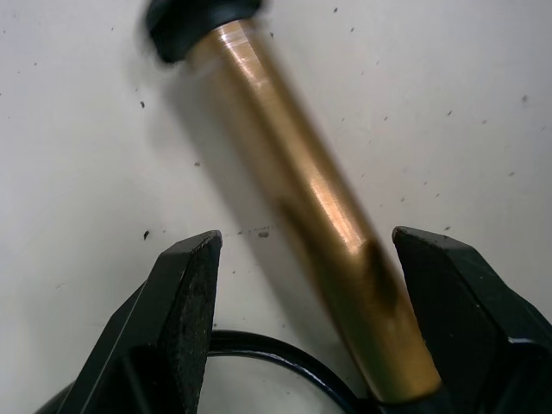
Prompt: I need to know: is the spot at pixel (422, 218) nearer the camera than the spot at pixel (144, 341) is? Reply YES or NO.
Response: NO.

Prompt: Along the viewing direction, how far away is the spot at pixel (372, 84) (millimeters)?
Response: 126 mm.

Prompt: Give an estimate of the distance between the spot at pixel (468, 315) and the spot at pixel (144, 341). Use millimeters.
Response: 59 mm.

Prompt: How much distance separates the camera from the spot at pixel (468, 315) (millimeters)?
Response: 65 mm.

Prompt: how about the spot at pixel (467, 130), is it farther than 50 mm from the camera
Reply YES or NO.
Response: YES.

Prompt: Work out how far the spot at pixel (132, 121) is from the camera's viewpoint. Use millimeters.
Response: 136 mm.

